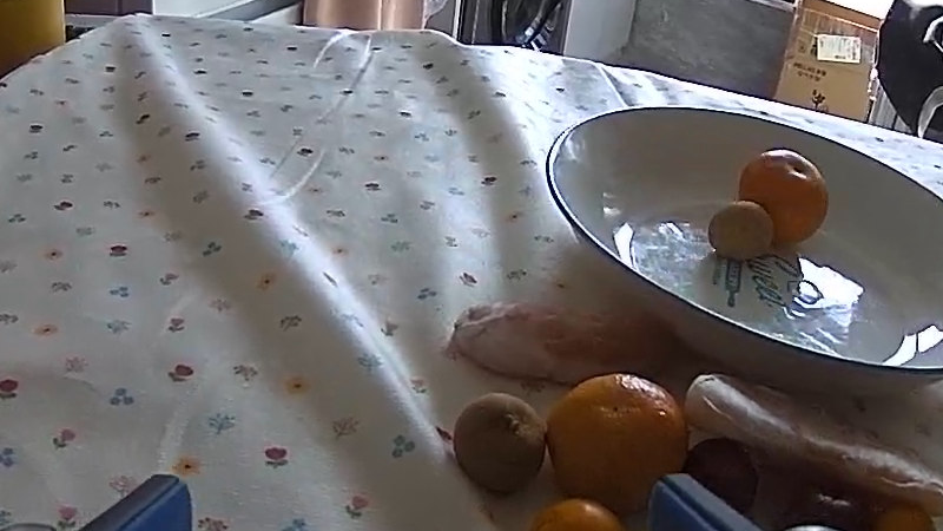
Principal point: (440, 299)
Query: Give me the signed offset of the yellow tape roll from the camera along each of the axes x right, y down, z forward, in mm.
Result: (-252, -155, 467)
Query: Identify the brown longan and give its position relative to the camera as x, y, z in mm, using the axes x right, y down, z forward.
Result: (21, 44, 236)
